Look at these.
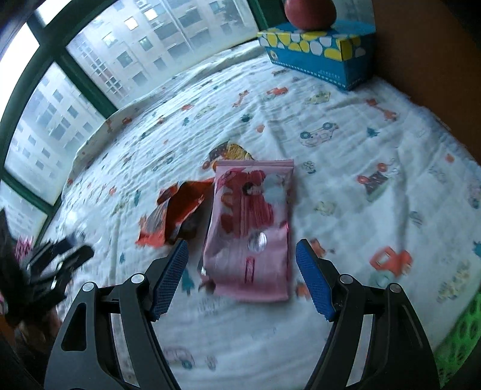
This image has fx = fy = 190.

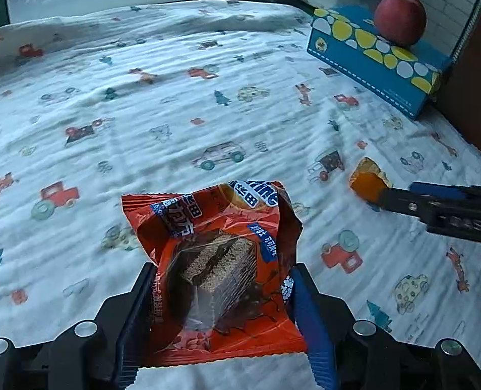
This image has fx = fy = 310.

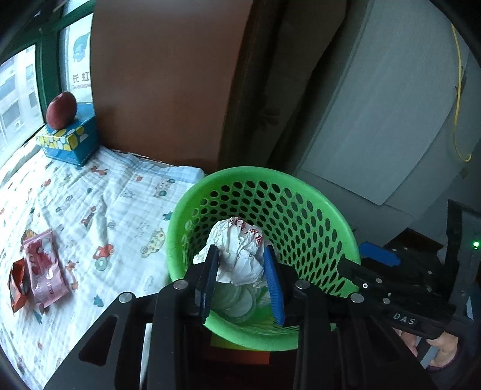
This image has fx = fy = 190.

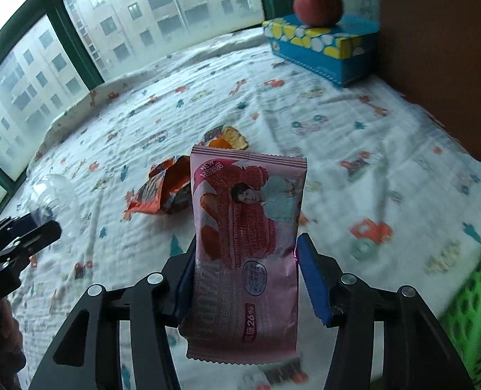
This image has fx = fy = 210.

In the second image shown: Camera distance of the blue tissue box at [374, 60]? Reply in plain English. The distance from the camera to the blue tissue box at [374, 60] comes out to 40.2 cm.
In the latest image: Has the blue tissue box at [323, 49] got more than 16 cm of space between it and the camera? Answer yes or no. yes
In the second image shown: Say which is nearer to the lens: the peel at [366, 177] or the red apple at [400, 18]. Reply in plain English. Checking the peel at [366, 177] against the red apple at [400, 18], the one with less depth is the peel.
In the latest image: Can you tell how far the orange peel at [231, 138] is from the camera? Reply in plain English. From where the picture was taken, the orange peel at [231, 138] is about 24.7 cm away.
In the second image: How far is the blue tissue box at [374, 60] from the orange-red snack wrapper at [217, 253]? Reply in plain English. Between the blue tissue box at [374, 60] and the orange-red snack wrapper at [217, 253], the distance is 41.6 cm.
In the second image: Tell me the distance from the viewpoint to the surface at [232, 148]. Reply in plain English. Relative to the camera, the surface at [232, 148] sits at a depth of 30.0 cm.
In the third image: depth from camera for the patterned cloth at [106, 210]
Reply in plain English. The patterned cloth at [106, 210] lies at roughly 24.8 cm from the camera.
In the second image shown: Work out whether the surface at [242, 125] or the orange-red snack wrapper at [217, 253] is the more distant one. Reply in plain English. Given the surface at [242, 125] and the orange-red snack wrapper at [217, 253], the farther one from the lens is the surface at [242, 125].
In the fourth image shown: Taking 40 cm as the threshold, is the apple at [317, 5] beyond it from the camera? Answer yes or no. no
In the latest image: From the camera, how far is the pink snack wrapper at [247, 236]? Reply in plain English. Seen from the camera, the pink snack wrapper at [247, 236] lies at a depth of 11.3 cm.
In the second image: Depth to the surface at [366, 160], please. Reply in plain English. The surface at [366, 160] appears at a camera distance of 29.5 cm.
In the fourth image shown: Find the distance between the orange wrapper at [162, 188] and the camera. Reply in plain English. Looking through the camera, the orange wrapper at [162, 188] is about 21.3 cm away.
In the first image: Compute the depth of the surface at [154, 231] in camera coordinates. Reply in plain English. The surface at [154, 231] is at a depth of 17.7 cm.
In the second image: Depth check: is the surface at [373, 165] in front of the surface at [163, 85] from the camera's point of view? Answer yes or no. yes
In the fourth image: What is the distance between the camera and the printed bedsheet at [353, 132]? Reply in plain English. The camera sees the printed bedsheet at [353, 132] at a depth of 22.5 cm.
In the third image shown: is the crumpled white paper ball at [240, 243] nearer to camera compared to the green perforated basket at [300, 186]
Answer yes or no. yes
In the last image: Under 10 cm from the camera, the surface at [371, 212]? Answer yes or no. no
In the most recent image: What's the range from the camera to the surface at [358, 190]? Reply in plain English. The depth of the surface at [358, 190] is 18.5 cm.
